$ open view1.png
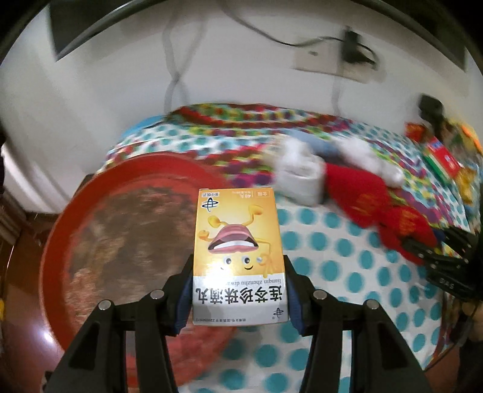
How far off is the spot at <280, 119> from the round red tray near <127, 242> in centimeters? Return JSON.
{"value_cm": 36.9}

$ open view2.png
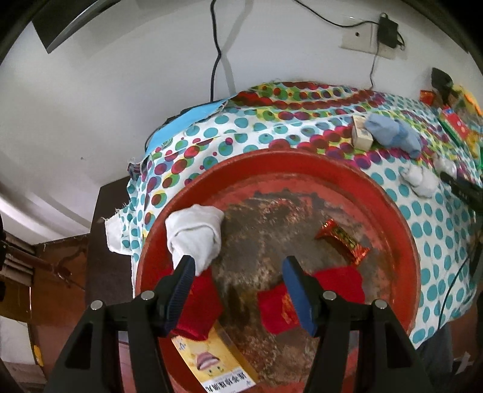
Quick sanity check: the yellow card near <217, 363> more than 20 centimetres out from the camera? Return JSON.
{"value": false}

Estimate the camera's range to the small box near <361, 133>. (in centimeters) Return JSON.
{"value_cm": 22.5}

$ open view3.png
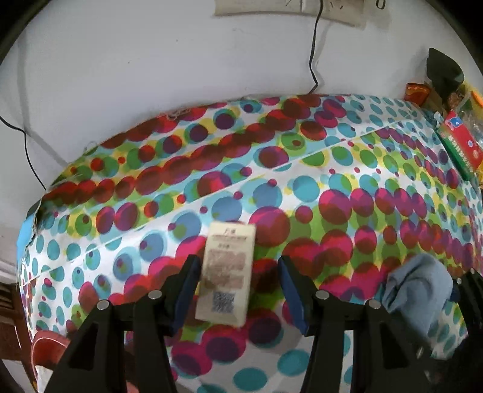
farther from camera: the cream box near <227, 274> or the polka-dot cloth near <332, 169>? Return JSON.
{"value": "polka-dot cloth"}

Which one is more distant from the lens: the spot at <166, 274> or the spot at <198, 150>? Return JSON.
{"value": "spot at <198, 150>"}

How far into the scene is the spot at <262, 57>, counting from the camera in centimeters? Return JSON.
{"value_cm": 14.2}

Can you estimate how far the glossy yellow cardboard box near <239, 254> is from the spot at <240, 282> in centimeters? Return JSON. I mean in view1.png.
{"value_cm": 1.6}

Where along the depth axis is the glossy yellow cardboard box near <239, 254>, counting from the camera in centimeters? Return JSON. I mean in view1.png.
{"value_cm": 9.9}

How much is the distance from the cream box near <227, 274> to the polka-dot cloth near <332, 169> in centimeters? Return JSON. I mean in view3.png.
{"value_cm": 12.9}

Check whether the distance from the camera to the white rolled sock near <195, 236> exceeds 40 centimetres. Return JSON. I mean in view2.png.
{"value": false}

